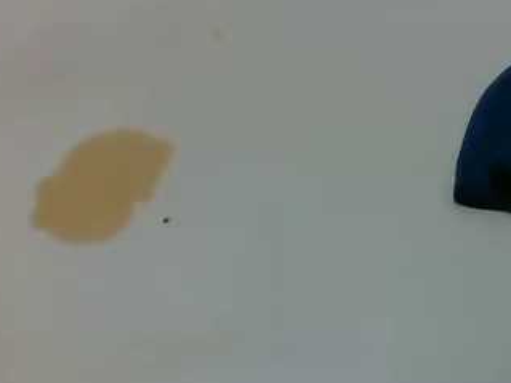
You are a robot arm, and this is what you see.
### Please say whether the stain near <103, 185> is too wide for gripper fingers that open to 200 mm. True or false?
False

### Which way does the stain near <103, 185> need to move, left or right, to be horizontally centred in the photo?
Right

